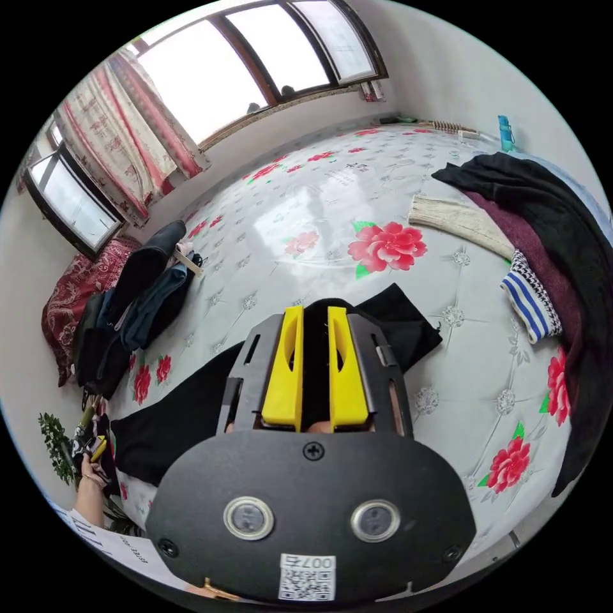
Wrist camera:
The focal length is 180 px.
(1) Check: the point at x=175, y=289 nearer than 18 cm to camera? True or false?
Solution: False
